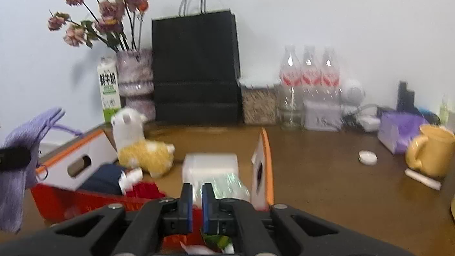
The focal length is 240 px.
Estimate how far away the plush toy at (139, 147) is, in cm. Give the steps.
True span ≈ 14.1 cm
Edge pixels: (111, 118), (165, 173)
Span in the image = √((165 − 111)² + (173 − 118)²) = 77 px
Distance from the camera = focal length × true span ÷ span in the image = 240 × 14.1 ÷ 77 = 43.9 cm
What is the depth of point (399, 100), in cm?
59.0
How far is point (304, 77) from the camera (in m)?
0.646
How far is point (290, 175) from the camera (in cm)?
39.2
